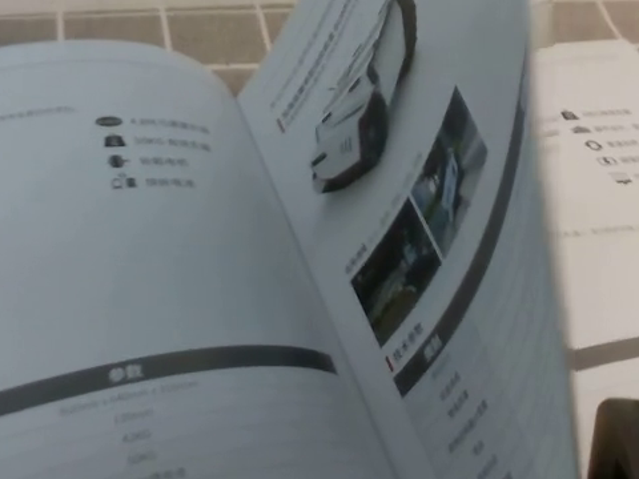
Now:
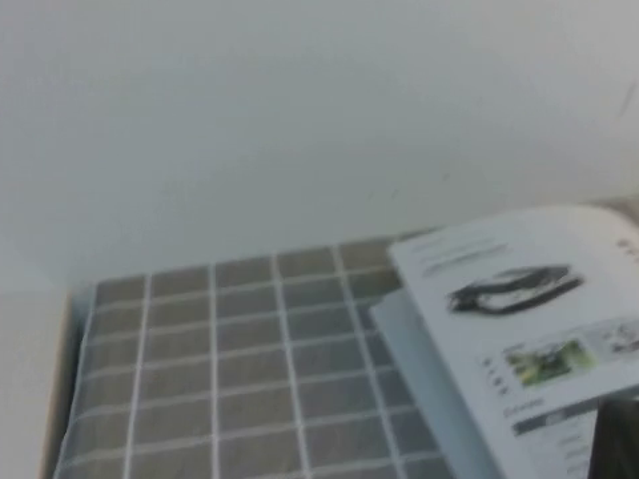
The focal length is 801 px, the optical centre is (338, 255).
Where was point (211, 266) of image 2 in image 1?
out of view
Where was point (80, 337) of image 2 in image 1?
out of view
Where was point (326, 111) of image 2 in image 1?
out of view
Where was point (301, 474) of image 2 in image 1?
out of view
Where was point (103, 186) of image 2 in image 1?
out of view
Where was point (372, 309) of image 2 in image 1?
out of view
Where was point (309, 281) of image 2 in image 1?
out of view
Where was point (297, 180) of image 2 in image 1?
out of view
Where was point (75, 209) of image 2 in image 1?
out of view
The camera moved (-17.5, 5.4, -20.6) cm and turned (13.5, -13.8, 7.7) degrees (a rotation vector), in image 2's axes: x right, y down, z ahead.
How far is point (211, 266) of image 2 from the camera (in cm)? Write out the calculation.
In image 1: out of view, so can't triangulate
Depth by eye: about 61.4 cm
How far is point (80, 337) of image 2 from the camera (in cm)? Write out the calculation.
In image 1: out of view, so can't triangulate
Depth by eye: about 57.6 cm
